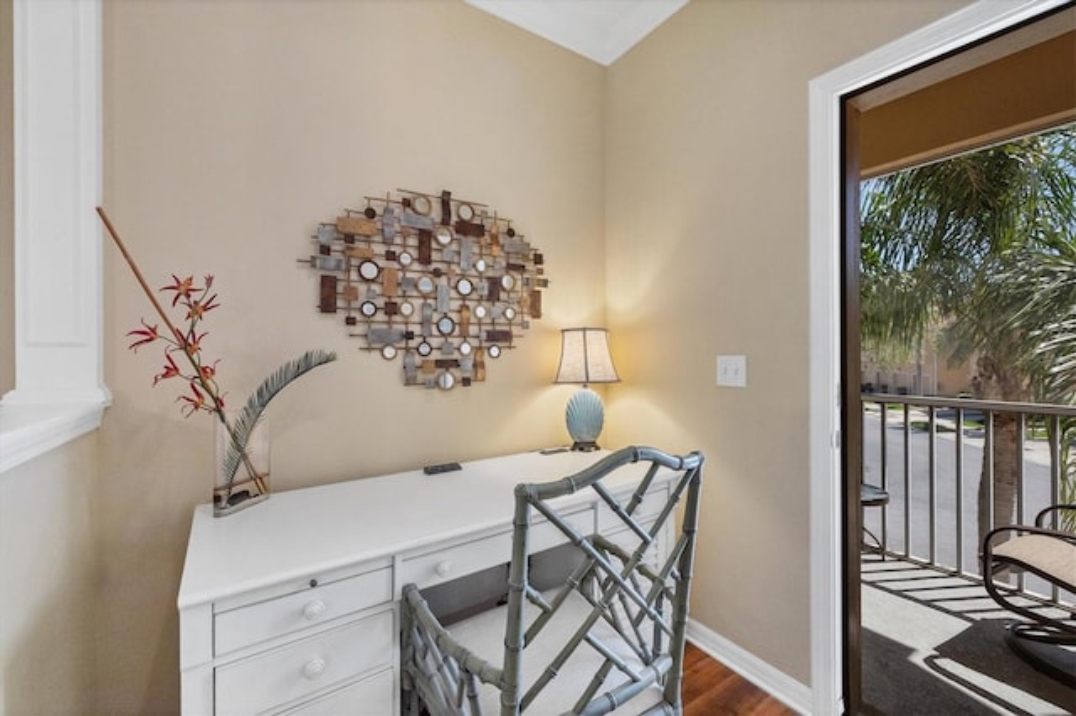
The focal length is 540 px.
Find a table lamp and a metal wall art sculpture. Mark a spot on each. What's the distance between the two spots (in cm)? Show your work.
Table lamp: at (585, 372), depth ≈ 202.9 cm
Metal wall art sculpture: at (429, 283), depth ≈ 184.4 cm
Offset in the image plane ≈ 62.6 cm
Depth offset = 202.9 − 184.4 = 18.5 cm
Straight-line distance = √(offset in the image plane² + depth offset²) = √(62.6² + 18.5²) = 65.3 cm
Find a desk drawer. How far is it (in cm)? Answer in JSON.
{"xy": [485, 552], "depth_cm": 134.9}
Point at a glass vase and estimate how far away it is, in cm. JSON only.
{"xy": [244, 473], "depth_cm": 144.9}
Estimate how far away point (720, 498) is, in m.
1.871
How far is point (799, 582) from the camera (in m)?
1.644
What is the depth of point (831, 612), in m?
1.568
